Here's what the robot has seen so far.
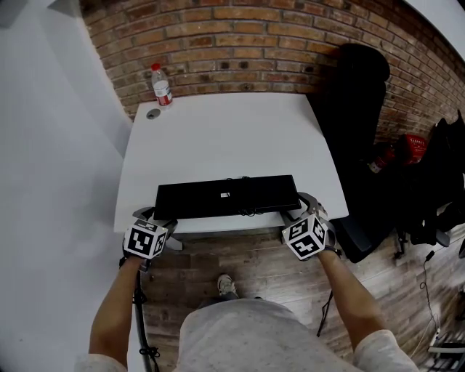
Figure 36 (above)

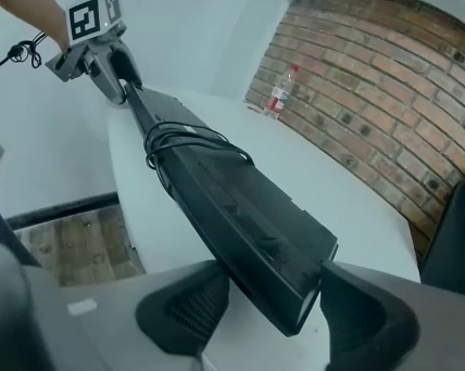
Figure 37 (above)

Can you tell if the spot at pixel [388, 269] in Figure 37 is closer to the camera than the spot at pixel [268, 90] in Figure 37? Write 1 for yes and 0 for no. 1
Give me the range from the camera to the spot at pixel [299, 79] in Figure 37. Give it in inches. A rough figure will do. roughly 22 inches
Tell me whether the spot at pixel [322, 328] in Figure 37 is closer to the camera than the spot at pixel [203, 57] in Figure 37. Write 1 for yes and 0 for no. 1
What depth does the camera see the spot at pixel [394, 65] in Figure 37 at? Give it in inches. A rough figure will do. roughly 11 inches
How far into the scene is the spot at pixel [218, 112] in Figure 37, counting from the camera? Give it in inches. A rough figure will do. roughly 18 inches
